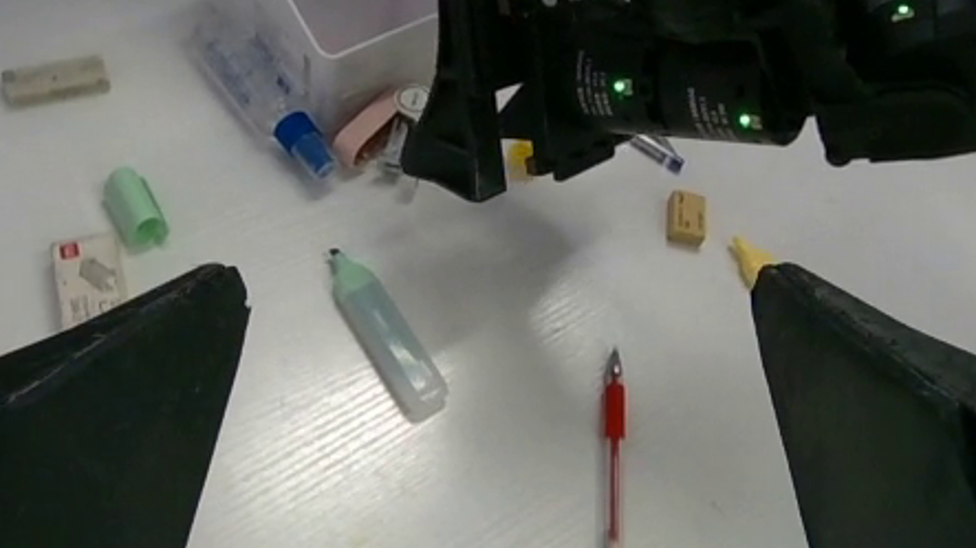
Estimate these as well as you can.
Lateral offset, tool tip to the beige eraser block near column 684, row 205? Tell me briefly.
Something like 10.3 cm right.
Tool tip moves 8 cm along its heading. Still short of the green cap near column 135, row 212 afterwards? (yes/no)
Yes
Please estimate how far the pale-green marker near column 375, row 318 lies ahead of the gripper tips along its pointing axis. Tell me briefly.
I'd say 14.9 cm.
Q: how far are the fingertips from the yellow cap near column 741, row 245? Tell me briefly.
Estimated at 41.8 cm.
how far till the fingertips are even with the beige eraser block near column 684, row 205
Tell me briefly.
Something like 25.2 cm.
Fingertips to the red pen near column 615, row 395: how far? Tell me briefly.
It measures 32.8 cm.
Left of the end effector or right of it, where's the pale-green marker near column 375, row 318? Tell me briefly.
I'd say left.
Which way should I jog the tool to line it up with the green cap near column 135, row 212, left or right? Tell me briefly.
Pretty sure it's left.
